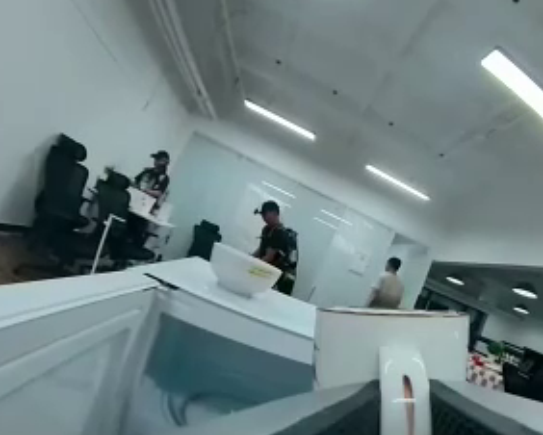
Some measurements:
Query: Could you estimate how much farther pixel (347, 301) is from the camera than pixel (203, 395)?
a. 4.73 meters b. 8.61 meters
Result: a
Query: Could you estimate how much farther pixel (395, 153) is from the camera than pixel (532, 218)?
a. 1.56 meters b. 2.25 meters
Result: b
Query: Could you estimate how much farther pixel (305, 64) is from the camera than pixel (266, 330)?
a. 4.13 meters b. 7.14 meters c. 21.28 meters d. 12.33 meters
Result: a
